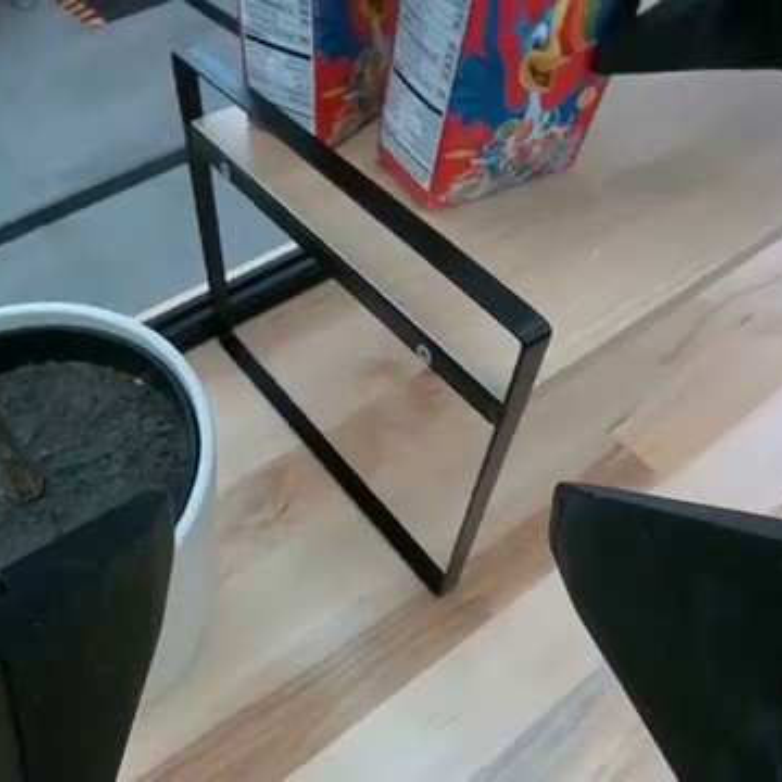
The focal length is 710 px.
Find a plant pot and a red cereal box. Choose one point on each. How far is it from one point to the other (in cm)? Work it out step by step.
Plant pot: pixel (24, 333), depth ≈ 26.2 cm
Red cereal box: pixel (494, 96), depth ≈ 23.5 cm
Gap in the image plane ≈ 18.4 cm
Depth gap = 26.2 − 23.5 = 2.7 cm
Straight-line distance = √(gap in the image plane² + depth gap²) = √(18.4² + 2.7²) = 18.6 cm
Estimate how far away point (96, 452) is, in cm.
24.5
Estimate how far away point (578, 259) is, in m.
0.256
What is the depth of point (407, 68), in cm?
24.2
